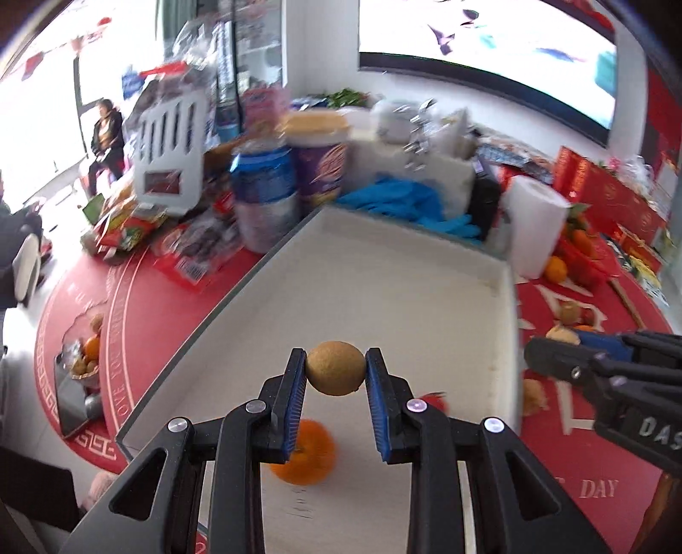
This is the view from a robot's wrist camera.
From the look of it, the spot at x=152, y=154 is 22.8cm from the camera.
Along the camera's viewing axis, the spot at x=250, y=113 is 24.4cm out.
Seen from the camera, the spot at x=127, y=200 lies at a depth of 28.8cm.
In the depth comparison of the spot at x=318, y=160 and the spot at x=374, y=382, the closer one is the spot at x=374, y=382.
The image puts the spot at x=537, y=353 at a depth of 10.5cm.
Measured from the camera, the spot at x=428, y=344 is 19.0cm away.
